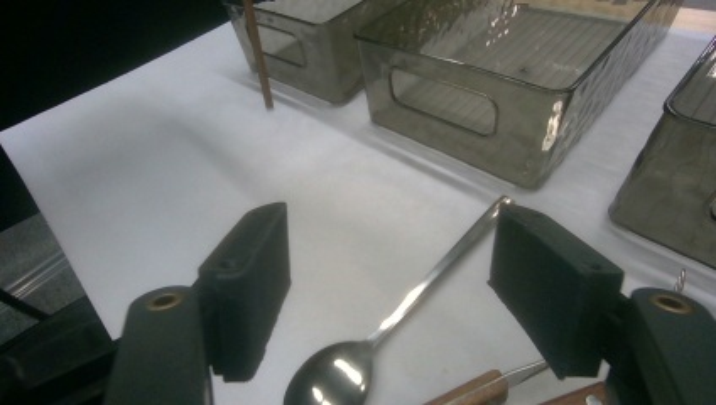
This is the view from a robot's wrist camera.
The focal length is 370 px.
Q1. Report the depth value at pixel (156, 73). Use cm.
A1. About 44.9cm.

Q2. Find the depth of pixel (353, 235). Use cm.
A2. About 24.0cm.

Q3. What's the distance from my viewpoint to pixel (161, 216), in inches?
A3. About 11.1in.

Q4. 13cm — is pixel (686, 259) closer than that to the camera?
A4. No.

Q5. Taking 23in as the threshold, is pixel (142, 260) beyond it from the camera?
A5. No.

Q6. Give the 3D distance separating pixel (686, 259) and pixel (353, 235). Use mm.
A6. About 184mm.

